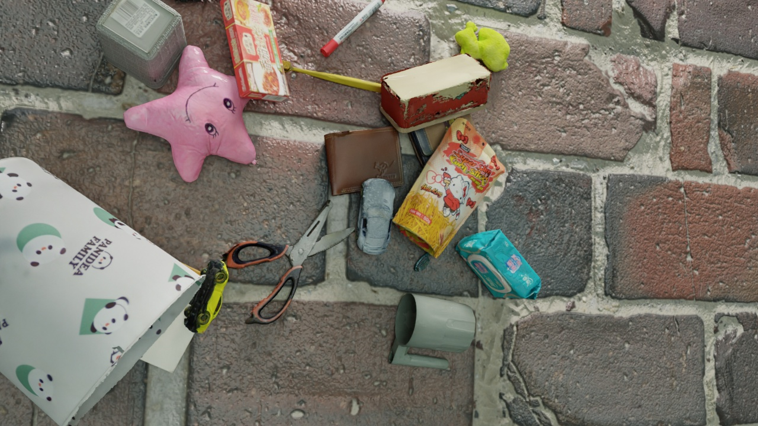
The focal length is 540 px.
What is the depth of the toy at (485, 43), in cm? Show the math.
Endpoints: (455, 34), (508, 65)
True size ≈ 10.7 cm
Size in the image = √((508 - 455)² + (65 - 34)²) = 61 px
Depth = focal length · true size / size in the image = 540 · 10.7 / 61 = 94.7 cm
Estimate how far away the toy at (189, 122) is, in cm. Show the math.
Endpoints: (123, 113), (255, 162)
True size ≈ 20.1 cm
Size in the image = √((255 - 123)² + (162 - 113)²) = 141 px
Depth = focal length · true size / size in the image = 540 · 20.1 / 141 = 77.0 cm
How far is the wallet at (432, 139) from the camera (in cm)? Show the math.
Endpoints: (407, 134), (454, 118)
True size ≈ 8.3 cm
Size in the image = √((454 - 407)² + (134 - 118)²) = 50 px
Depth = focal length · true size / size in the image = 540 · 8.3 / 50 = 89.6 cm
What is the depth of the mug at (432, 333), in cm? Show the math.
Endpoints: (394, 326), (474, 338)
True size ≈ 12.8 cm
Size in the image = √((474 - 394)² + (338 - 326)²) = 81 px
Depth = focal length · true size / size in the image = 540 · 12.8 / 81 = 85.3 cm
